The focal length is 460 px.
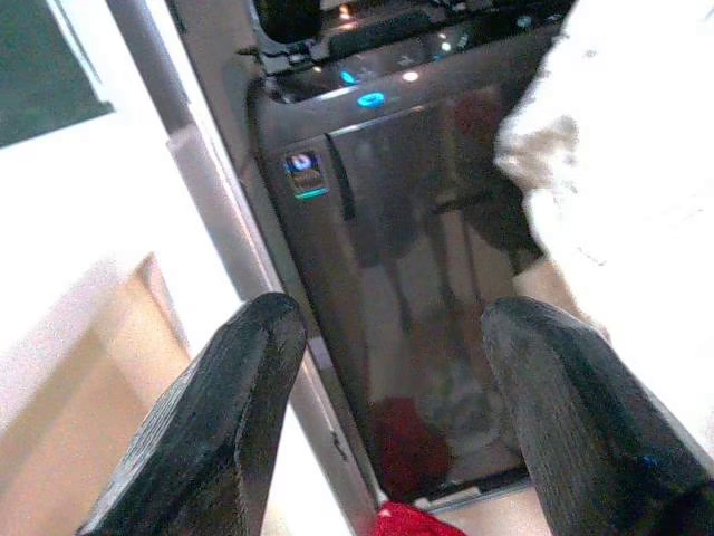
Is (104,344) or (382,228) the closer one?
(104,344)

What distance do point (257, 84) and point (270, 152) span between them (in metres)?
0.087

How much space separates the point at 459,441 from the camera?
0.852m

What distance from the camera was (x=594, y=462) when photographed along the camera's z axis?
6.3cm

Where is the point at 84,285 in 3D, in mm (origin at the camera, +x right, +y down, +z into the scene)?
(-197, 11, 322)

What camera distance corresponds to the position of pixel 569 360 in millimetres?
70

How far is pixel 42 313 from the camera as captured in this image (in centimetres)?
27.7

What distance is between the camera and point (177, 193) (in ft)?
1.433

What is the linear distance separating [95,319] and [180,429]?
33.3cm

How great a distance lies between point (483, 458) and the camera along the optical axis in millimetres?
873

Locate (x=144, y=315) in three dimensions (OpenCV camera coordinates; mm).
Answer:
(-204, 44, 427)

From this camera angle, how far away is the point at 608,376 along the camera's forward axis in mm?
66

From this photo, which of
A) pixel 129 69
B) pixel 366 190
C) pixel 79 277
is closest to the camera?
pixel 79 277

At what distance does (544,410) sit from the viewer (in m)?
0.076

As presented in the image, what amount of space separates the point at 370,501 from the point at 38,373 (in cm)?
73.2

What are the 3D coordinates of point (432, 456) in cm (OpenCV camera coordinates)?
(13.7, 35.4, 85.7)

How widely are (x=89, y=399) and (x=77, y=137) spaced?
255 millimetres

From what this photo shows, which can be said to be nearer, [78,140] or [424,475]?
[78,140]

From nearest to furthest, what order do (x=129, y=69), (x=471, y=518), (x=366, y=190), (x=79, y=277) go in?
(x=79, y=277)
(x=129, y=69)
(x=366, y=190)
(x=471, y=518)

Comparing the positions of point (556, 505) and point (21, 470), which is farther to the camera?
point (21, 470)

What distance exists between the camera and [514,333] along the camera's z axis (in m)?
0.088

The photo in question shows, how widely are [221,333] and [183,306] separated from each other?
0.433 metres

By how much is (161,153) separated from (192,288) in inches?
5.45
